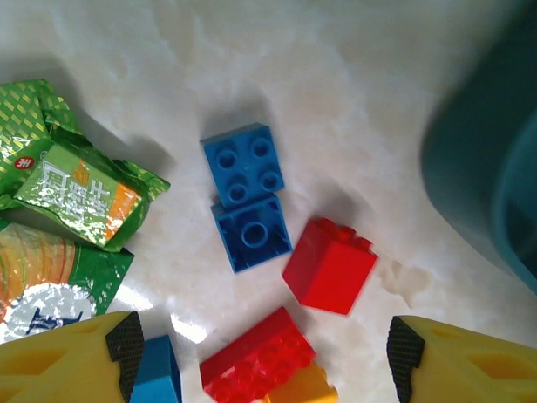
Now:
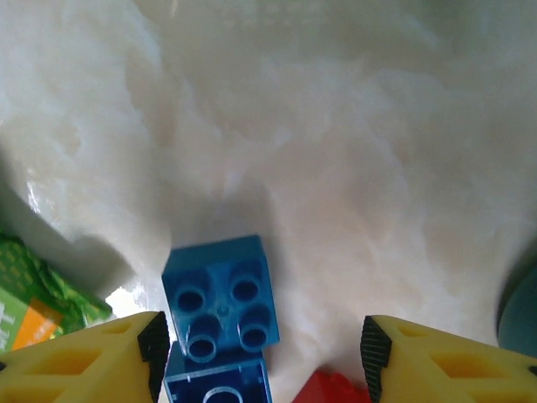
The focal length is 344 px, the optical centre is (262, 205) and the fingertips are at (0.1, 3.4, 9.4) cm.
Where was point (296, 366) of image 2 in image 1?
[295, 218]
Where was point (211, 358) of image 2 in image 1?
[244, 200]
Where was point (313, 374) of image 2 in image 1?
[307, 222]
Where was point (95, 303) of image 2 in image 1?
[160, 178]
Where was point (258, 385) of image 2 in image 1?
[276, 217]
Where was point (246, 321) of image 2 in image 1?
[264, 171]
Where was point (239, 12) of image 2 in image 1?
out of view
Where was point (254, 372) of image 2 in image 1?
[273, 207]
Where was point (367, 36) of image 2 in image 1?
out of view
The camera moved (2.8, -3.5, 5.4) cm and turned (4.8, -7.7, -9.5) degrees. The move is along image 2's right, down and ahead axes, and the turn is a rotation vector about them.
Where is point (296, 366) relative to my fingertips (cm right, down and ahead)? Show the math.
In image 1: (295, 218)
Lens distortion: small
Without the rotation = (295, 218) rotated by (-4.8, 7.7, 9.5) degrees = (338, 257)
Shift in y = 257 - 366 = -109 px
Pixels from centre = 257 - 205 = 52 px
Depth = (focal length × move down - pixels from centre × move ahead) / shift = (344 × (-3.5) - 52 × 5.4) / (-109) = (-1204 - 280.8) / (-109) = -1484.8 / (-109) = 13.6 cm
Right of the camera = (x - centre x) × depth / focal length = (296 - 262) × 13.6 / 344 = 1.3 cm
Down from the camera = (y - centre y) × depth / focal length = (366 - 205) × 13.6 / 344 = 6.4 cm
From the fingertips = (right, down, depth) - fingertips = (1.3, 6.4, 13.6) - (0.1, 3.4, 9.4) = (1.2, 3.0, 4.2) cm
Between the fingers? no
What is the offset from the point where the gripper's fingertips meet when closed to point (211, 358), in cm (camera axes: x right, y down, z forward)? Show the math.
In image 1: (244, 200)
Lens distortion: small
Without the rotation = (244, 200) rotated by (-4.8, 7.7, 9.5) degrees = (289, 230)
Shift in y = 230 - 358 = -128 px
Pixels from centre = 230 - 205 = 25 px
Depth = (focal length × move down - pixels from centre × move ahead) / shift = (344 × (-3.5) - 25 × 5.4) / (-128) = (-1204 - 135) / (-128) = -1339 / (-128) = 10.5 cm
Right of the camera = (x - centre x) × depth / focal length = (211 - 262) × 10.5 / 344 = -1.6 cm
Down from the camera = (y - centre y) × depth / focal length = (358 - 205) × 10.5 / 344 = 4.7 cm
From the fingertips = (right, down, depth) - fingertips = (-1.6, 4.7, 10.5) - (0.1, 3.4, 9.4) = (-1.7, 1.3, 1.1) cm
Between the fingers? maybe
